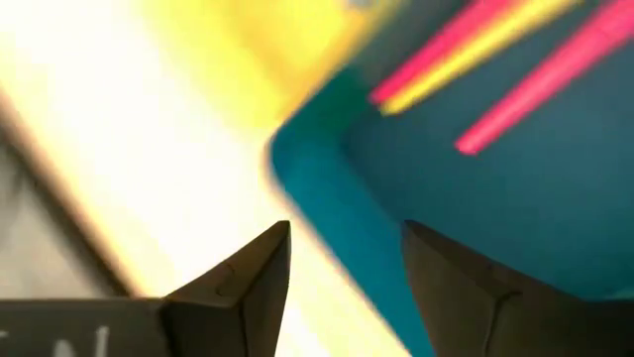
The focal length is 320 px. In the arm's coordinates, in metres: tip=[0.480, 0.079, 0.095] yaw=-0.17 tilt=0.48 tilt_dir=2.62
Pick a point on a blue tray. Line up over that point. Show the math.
Blue tray: at (531, 201)
Going straight down, the gripper lands at: (406, 185)
Error right in the picture ≈ 0.066 m
Error up in the picture ≈ -0.004 m
Picture right, in the arm's axes = (cos(yaw), sin(yaw)) = (cos(-0.17), sin(-0.17)) = (0.986, -0.169)
Picture up, in the arm's axes = (-sin(yaw), cos(yaw)) = (0.169, 0.986)
Move = error right · picture right + error up · picture up = 0.066 · (0.986, -0.169) + (-0.004) · (0.169, 0.986) = (0.064, -0.015) m
Target = tip + move = (0.480, 0.079) + (0.064, -0.015) = (0.544, 0.064) m
Distance to move = √(0.064² + (-0.015)²) = 0.066 m
Lined up before the move (within 0.02 m)? 0.066 ≥ 0.02, so no
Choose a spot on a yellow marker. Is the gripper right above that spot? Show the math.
Yellow marker: at (527, 16)
Going straight down, the gripper lands at: (406, 185)
Error right in the picture ≈ 0.053 m
Error up in the picture ≈ 0.086 m
Picture right, in the arm's axes = (cos(yaw), sin(yaw)) = (cos(-0.17), sin(-0.17)) = (0.986, -0.169)
Picture up, in the arm's axes = (-sin(yaw), cos(yaw)) = (0.169, 0.986)
Move = error right · picture right + error up · picture up = 0.053 · (0.986, -0.169) + 0.086 · (0.169, 0.986) = (0.067, 0.076) m
Target = tip + move = (0.480, 0.079) + (0.067, 0.076) = (0.547, 0.155) m
Distance to move = √(0.067² + 0.076²) = 0.101 m
Lined up (within 0.02 m)? 0.101 ≥ 0.02, so no
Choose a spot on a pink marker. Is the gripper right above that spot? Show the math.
Pink marker: at (606, 33)
Going straight down, the gripper lands at: (406, 185)
Error right in the picture ≈ 0.084 m
Error up in the picture ≈ 0.076 m
Picture right, in the arm's axes = (cos(yaw), sin(yaw)) = (cos(-0.17), sin(-0.17)) = (0.986, -0.169)
Picture up, in the arm's axes = (-sin(yaw), cos(yaw)) = (0.169, 0.986)
Move = error right · picture right + error up · picture up = 0.084 · (0.986, -0.169) + 0.076 · (0.169, 0.986) = (0.096, 0.061) m
Target = tip + move = (0.480, 0.079) + (0.096, 0.061) = (0.576, 0.140) m
Distance to move = √(0.096² + 0.061²) = 0.114 m
Lined up (within 0.02 m)? 0.114 ≥ 0.02, so no
